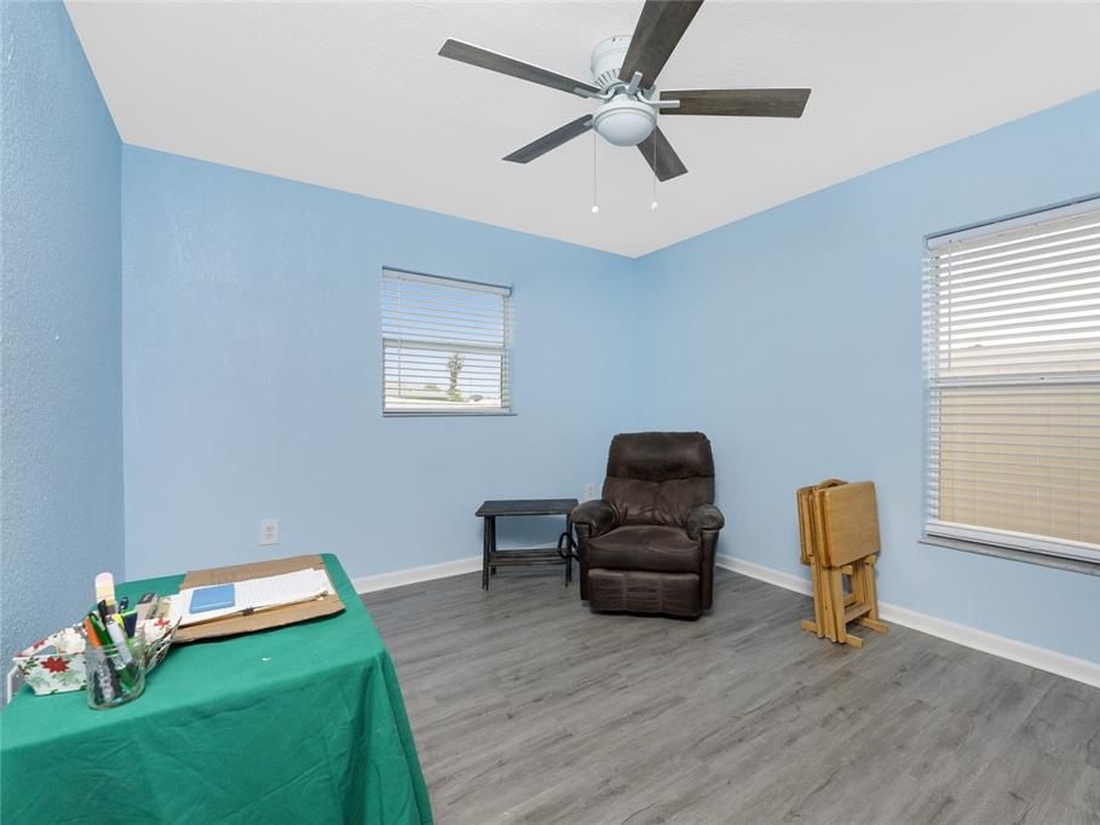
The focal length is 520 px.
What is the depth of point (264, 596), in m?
1.263
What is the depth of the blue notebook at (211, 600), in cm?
121.9
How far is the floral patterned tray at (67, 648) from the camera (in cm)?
90.3
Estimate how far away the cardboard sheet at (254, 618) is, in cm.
115.5
